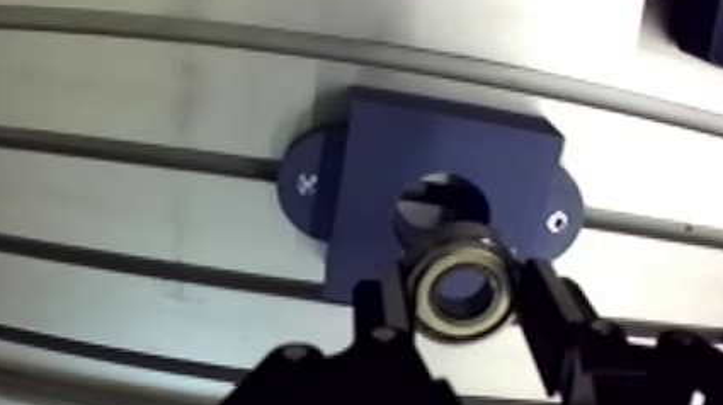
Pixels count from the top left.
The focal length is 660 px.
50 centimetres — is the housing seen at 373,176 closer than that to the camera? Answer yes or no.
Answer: yes
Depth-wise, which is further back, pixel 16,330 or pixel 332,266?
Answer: pixel 16,330
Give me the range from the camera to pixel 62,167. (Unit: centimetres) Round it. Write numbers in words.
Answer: twenty-five centimetres
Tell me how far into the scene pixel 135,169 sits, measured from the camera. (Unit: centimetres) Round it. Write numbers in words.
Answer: twenty-five centimetres
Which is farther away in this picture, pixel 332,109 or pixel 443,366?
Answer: pixel 443,366
